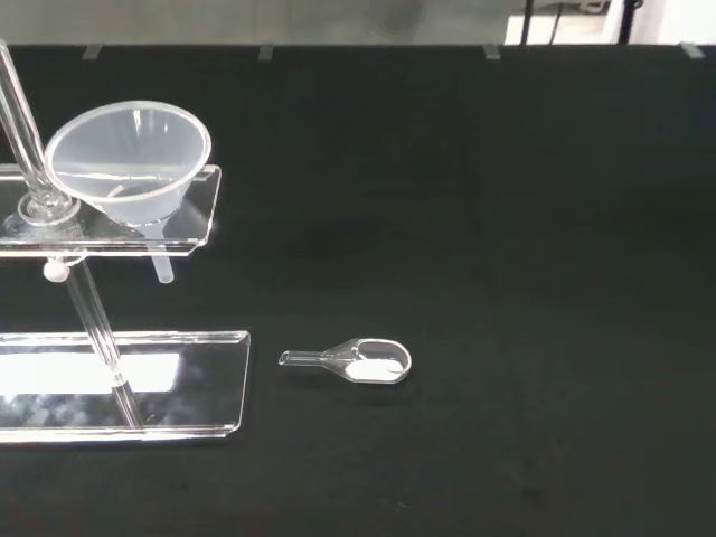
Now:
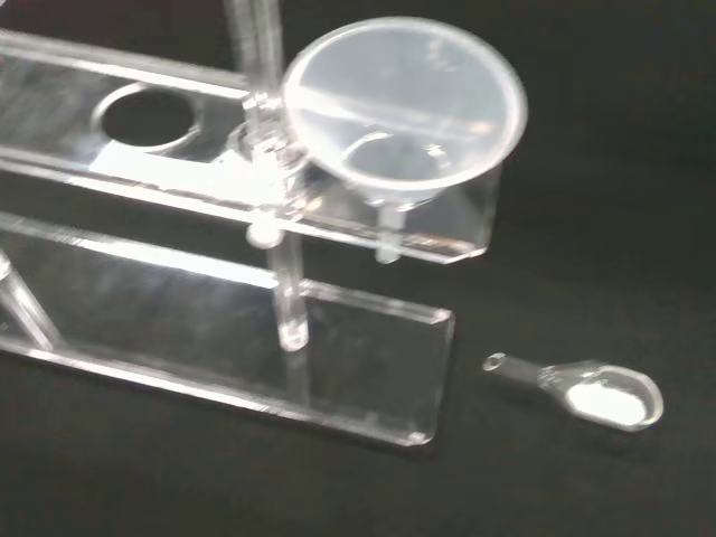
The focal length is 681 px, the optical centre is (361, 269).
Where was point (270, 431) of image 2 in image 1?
[105, 452]
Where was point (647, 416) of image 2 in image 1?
[403, 370]
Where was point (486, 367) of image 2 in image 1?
[280, 362]
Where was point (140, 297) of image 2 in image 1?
out of view
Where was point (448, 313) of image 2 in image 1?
[245, 333]
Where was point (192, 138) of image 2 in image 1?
out of view
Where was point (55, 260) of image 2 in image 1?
out of view
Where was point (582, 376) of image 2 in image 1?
[351, 350]
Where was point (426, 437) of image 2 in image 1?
[235, 426]
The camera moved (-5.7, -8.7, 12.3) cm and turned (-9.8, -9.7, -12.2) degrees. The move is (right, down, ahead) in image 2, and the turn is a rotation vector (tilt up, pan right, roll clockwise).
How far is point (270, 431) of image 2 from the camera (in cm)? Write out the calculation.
Match in image 1: (105, 452)
Lens distortion: small
Corrected for the turn = (105, 452) rotated by (9.8, 9.7, 12.2) degrees = (216, 284)
Disparity in y = 284 − 431 = -147 px
Pixels from centre = 284 − 269 = 15 px
Depth = (focal length × move down − pixels from centre × move ahead) / disparity = (681 × (-8.7) − 15 × 12.3) / (-147) = (-5924.7 − 184.5) / (-147) = -6109.2 / (-147) = 41.6 cm
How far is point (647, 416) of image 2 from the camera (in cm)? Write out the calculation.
Match in image 1: (403, 370)
Lens distortion: small
Corrected for the turn = (403, 370) rotated by (9.8, 9.7, 12.2) degrees = (509, 273)
Disparity in y = 273 − 416 = -143 px
Pixels from centre = 273 − 269 = 4 px
Depth = (focal length × move down − pixels from centre × move ahead) / disparity = (681 × (-8.7) − 4 × 12.3) / (-143) = (-5924.7 − 49.2) / (-143) = -5973.9 / (-143) = 41.8 cm
